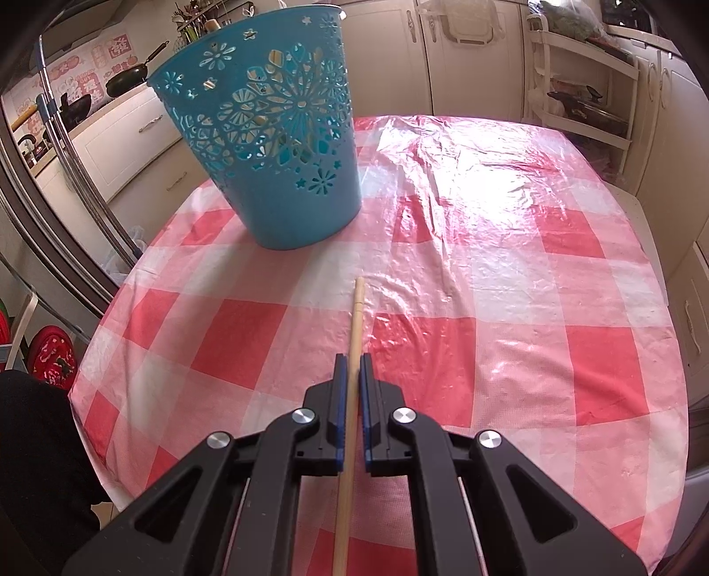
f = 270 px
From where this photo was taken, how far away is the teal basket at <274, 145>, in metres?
I'd say 0.131 metres.
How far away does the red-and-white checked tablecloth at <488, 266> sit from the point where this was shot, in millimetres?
About 153 millimetres.
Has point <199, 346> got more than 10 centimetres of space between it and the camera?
Yep
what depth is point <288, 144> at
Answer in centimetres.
About 13.3 centimetres.
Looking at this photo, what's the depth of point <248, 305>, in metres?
Point <248, 305> sits about 0.173 metres away.
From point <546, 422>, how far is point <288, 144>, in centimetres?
About 19.4 centimetres.
